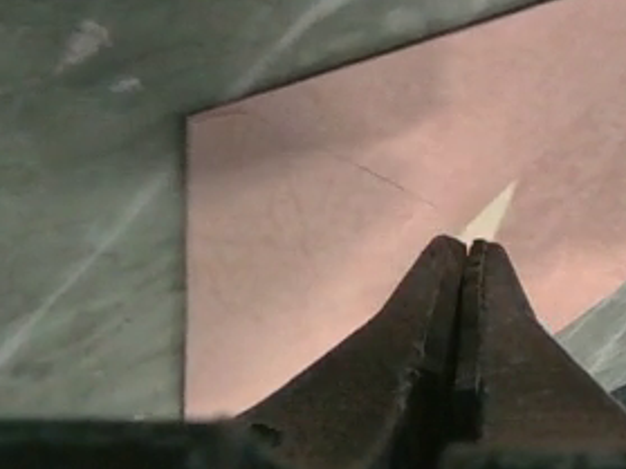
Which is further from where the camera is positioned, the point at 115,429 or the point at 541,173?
the point at 541,173

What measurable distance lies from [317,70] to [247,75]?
0.01 metres

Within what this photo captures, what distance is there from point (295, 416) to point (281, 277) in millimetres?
98

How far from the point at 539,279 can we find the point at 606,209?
0.090ft

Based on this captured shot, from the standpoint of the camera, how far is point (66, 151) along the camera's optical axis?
5.01 inches

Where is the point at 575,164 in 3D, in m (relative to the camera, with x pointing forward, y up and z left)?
(0.217, 0.016, -0.060)

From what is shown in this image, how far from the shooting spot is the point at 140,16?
4.54 inches

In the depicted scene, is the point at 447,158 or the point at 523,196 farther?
the point at 523,196

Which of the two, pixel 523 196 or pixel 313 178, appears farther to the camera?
pixel 523 196

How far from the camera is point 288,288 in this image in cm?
18.7

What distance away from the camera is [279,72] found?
0.14 metres

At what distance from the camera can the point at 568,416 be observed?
80mm

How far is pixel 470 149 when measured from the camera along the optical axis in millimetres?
182

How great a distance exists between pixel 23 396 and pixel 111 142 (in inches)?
2.29

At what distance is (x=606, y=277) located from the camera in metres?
0.29

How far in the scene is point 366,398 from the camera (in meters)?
0.09

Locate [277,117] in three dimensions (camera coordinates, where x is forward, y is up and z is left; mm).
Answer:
(143, 17, 5)

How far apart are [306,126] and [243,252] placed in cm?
2.9

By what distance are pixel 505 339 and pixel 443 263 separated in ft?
0.10

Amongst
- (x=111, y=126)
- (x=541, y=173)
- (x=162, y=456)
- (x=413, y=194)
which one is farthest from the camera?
(x=541, y=173)

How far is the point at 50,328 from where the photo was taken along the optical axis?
0.16 m

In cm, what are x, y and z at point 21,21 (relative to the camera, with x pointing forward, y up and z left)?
(10.8, 2.3, 3.0)

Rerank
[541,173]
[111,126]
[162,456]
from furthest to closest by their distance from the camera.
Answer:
[541,173]
[111,126]
[162,456]
